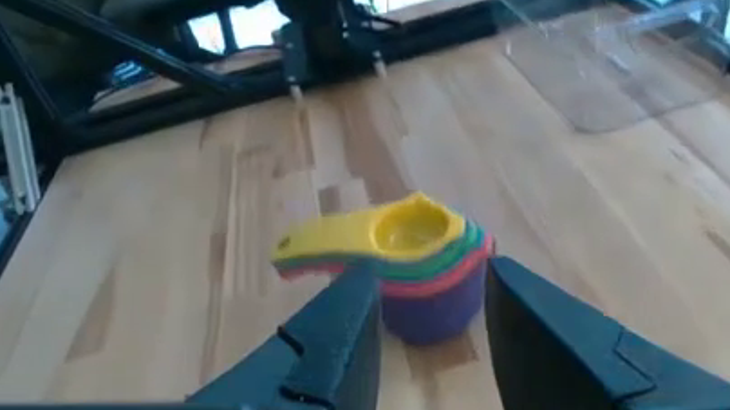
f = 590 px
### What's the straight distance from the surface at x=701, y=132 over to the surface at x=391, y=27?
40.5 cm

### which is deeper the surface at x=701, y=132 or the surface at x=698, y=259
The surface at x=701, y=132

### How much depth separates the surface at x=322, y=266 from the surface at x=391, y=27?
36.7 cm

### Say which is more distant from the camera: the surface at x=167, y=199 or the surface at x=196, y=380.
The surface at x=167, y=199

